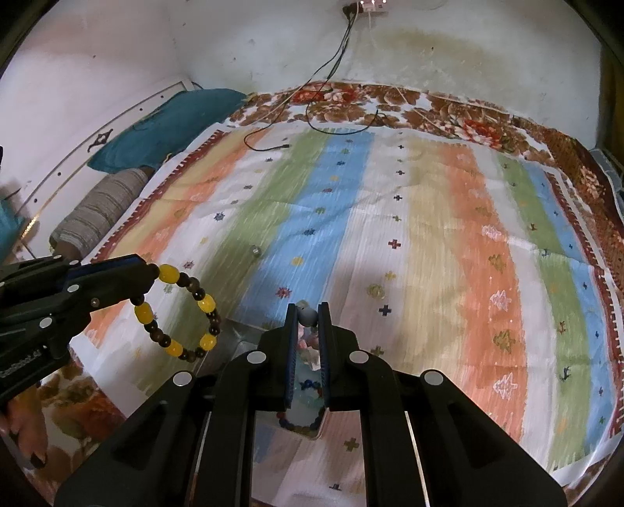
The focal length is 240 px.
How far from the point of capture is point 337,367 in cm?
7.6

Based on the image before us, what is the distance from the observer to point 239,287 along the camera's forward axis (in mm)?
344

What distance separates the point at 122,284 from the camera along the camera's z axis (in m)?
0.093

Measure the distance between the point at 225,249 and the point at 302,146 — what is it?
0.376 metres

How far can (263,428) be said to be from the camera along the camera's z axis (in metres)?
0.212

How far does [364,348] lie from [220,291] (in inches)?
8.69

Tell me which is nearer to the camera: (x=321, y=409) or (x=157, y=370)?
(x=321, y=409)

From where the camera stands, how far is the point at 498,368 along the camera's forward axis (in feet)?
0.702

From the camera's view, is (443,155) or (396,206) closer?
(396,206)

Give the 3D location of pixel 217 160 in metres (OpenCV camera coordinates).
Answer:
(-0.281, -0.282, 0.635)

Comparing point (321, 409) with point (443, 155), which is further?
point (443, 155)

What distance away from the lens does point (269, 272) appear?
1.179 ft

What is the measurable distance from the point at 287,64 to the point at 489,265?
1050 mm

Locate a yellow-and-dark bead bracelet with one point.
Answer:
(178, 312)

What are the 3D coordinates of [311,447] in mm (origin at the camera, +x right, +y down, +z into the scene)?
(0, 201, 192)

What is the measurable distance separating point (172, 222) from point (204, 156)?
1.038ft

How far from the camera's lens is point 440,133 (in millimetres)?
609

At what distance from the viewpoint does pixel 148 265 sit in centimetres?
11.0
